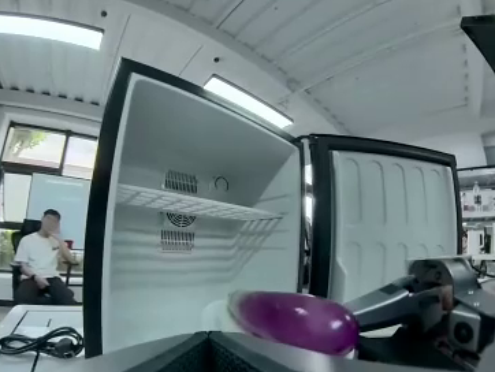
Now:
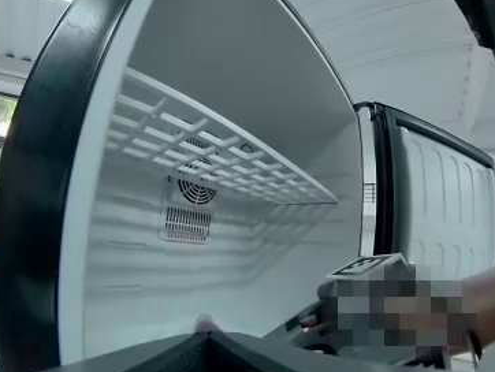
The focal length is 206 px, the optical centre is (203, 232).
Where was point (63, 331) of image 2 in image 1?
[103, 281]
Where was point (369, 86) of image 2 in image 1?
[369, 84]
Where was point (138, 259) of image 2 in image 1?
[144, 265]
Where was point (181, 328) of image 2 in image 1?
[179, 317]
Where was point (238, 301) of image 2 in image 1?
[222, 295]
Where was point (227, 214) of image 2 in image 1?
[206, 230]
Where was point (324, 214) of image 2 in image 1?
[275, 226]
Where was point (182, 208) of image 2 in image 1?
[172, 230]
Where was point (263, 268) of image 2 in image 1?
[239, 269]
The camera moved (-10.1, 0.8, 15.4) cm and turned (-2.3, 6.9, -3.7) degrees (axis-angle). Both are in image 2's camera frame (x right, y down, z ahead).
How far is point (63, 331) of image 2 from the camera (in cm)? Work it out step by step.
In image 1: (103, 281)
Lens distortion: too large to triangulate
Depth by eye: about 5.4 cm
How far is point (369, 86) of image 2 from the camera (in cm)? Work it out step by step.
In image 1: (369, 84)
Lens distortion: too large to triangulate
Depth by eye: about 165.8 cm
